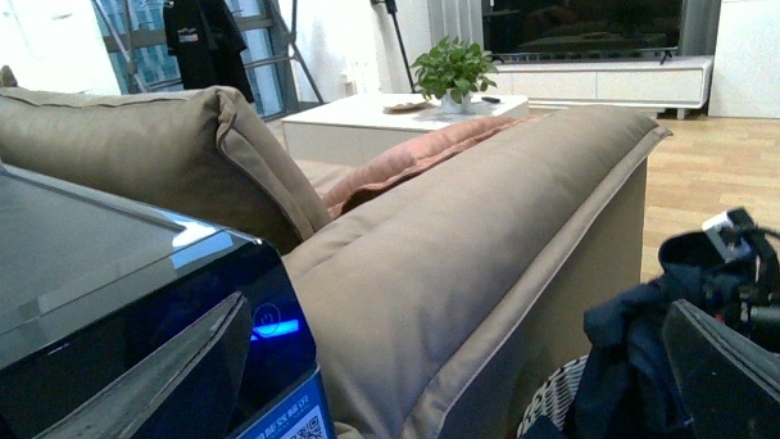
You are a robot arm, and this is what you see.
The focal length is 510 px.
(1) How far away from the viewer does the clothes near 622,417 sit?
Solution: 45.4 cm
(2) How far should you strafe to line up with the clothes near 622,417?
Solution: right: 18.6 cm
